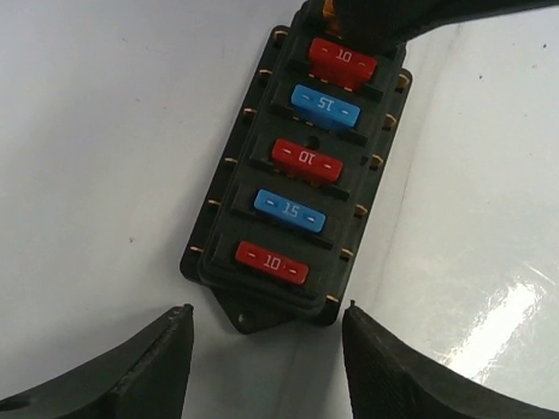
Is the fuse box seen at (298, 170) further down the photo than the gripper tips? no
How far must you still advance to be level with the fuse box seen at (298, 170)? approx. 0.022 m
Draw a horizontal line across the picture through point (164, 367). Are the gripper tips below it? no
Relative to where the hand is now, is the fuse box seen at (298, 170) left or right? right
